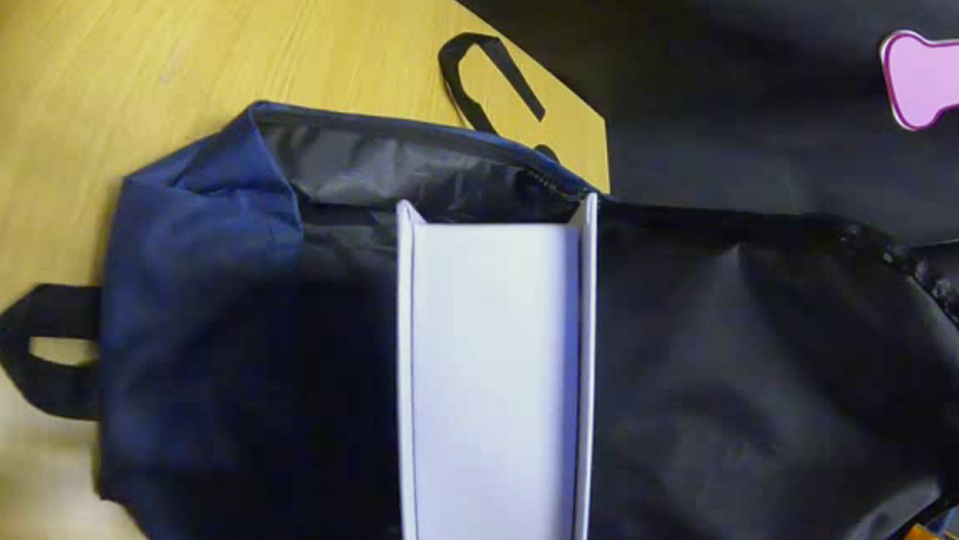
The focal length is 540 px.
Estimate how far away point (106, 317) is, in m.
0.192
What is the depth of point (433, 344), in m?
0.102
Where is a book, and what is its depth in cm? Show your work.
Pixel: (495, 441)
Edge pixels: (401, 488), (589, 488)
Size in pixels = 589 - 401 = 188 px
Actual size: about 3.8 cm
Distance = focal length * actual size / size in pixels = 540 * 3.8 / 188 = 10.9 cm
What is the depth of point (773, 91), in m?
0.445
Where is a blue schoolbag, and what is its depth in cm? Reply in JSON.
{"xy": [225, 373], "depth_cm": 23.7}
